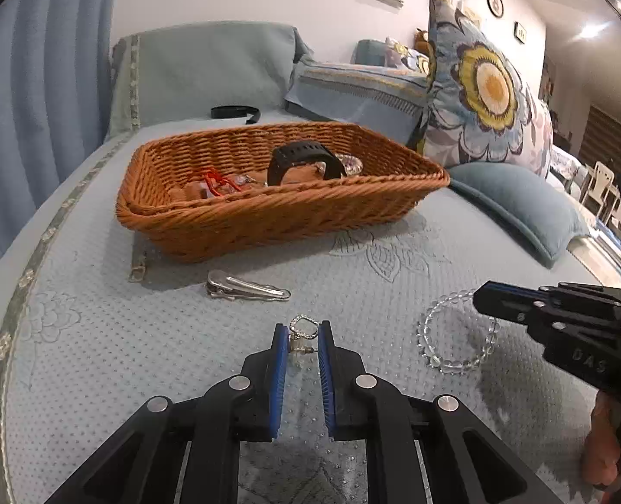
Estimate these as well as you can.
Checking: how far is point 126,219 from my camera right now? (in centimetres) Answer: 12.6
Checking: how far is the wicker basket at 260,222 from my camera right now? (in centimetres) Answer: 18.0
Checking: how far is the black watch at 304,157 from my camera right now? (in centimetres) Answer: 18.6
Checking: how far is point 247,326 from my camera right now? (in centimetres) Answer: 15.1
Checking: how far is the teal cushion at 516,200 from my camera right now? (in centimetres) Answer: 32.9
